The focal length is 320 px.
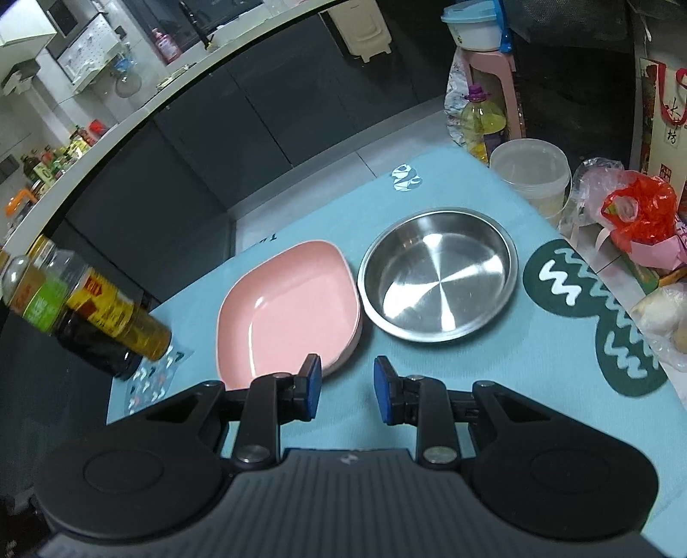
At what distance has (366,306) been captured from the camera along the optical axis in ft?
0.733

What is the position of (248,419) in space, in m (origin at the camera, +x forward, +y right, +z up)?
(0.070, -0.024, -0.032)

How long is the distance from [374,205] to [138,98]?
170.7 cm

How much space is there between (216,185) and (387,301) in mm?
1288

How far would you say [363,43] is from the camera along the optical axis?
90.5 cm

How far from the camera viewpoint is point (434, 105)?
125.3 centimetres

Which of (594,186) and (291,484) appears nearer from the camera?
(291,484)

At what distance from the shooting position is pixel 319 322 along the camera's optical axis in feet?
0.838

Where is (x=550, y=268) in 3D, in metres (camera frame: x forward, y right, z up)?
(0.199, 0.149, 0.012)

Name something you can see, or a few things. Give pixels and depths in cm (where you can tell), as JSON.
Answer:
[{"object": "round steel bowl", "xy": [438, 275], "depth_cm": 23.9}, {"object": "dark green mat", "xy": [601, 318], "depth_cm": 16.1}, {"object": "pink squarish plate", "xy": [288, 309], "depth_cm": 27.8}, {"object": "clear tub", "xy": [533, 176]}]

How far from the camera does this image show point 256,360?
26.0cm

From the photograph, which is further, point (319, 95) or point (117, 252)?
point (319, 95)

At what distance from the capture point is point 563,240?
20.5cm

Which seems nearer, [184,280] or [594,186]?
[594,186]

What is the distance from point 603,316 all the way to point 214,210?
1.374 meters

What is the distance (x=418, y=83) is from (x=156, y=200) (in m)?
1.136

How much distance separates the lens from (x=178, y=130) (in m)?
1.061

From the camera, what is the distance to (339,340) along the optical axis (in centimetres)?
23.8
